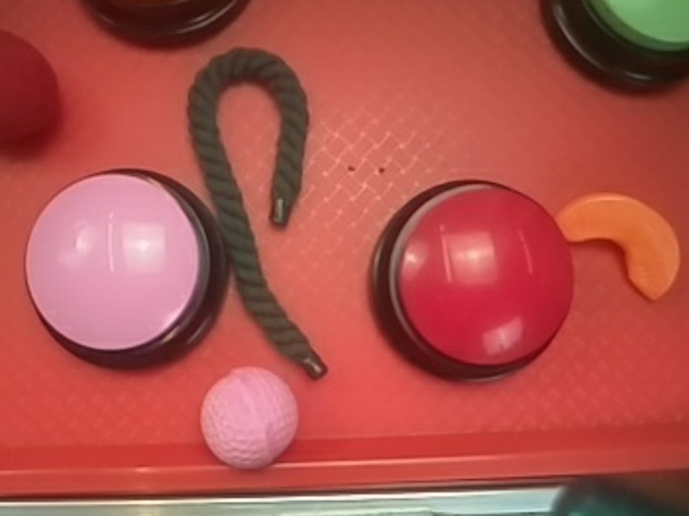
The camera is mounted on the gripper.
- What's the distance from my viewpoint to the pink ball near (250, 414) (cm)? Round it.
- 25 cm
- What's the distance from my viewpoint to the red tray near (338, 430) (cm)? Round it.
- 28 cm
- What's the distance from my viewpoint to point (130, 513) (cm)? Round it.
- 27 cm
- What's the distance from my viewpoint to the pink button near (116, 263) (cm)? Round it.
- 25 cm
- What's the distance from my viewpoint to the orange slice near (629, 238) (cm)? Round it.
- 29 cm
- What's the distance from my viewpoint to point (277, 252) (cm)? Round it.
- 29 cm
